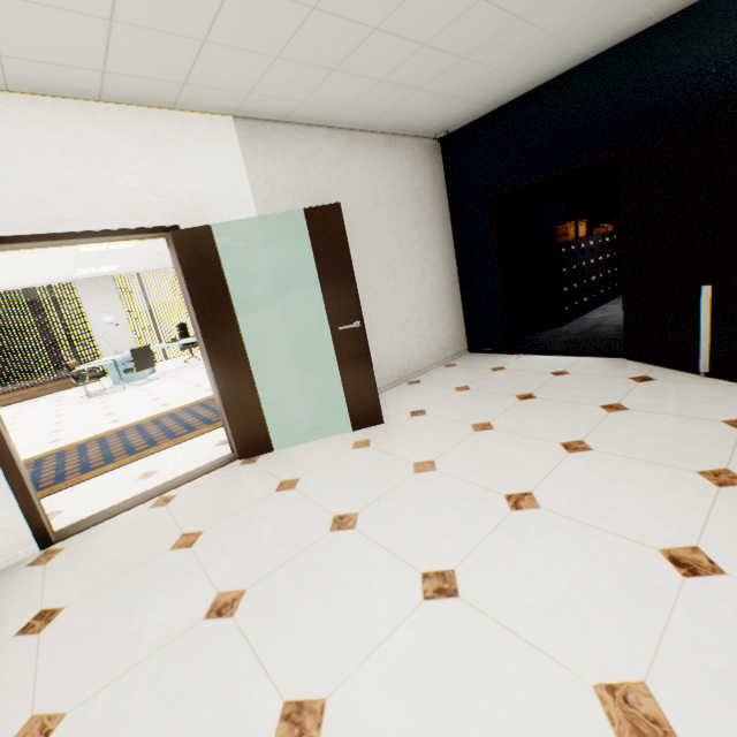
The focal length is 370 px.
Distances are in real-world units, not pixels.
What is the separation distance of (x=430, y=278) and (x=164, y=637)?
4534mm

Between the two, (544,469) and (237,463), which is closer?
(544,469)

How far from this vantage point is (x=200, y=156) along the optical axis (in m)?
3.14

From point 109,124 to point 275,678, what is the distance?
11.9 feet

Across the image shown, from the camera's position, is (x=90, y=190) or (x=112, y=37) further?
(x=90, y=190)

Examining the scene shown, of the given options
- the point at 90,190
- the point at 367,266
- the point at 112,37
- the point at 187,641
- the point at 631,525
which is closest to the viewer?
the point at 187,641

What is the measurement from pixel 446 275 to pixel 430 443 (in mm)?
3011

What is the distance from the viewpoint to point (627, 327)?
12.9 ft

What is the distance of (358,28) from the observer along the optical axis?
2.46 m

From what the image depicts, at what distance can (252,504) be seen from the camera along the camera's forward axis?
2670 mm

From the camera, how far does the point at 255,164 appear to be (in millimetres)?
3438

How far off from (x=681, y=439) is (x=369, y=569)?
219cm

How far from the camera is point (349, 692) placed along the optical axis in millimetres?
1326

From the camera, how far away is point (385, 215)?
448cm

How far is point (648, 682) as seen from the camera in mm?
1182

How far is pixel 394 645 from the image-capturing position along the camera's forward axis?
1.46m

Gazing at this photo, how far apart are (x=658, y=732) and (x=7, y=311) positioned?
71.2 metres

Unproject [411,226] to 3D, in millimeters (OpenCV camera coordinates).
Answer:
(559, -1841, 4770)

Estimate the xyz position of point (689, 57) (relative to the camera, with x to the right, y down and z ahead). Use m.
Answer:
(2.68, -2.60, 3.08)

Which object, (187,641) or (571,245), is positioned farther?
(571,245)

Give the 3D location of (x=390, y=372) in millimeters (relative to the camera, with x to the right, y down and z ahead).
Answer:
(286, 51, 4699)

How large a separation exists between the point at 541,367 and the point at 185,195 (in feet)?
13.3

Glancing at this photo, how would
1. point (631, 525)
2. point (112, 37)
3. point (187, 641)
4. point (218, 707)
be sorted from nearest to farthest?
point (218, 707) → point (187, 641) → point (631, 525) → point (112, 37)
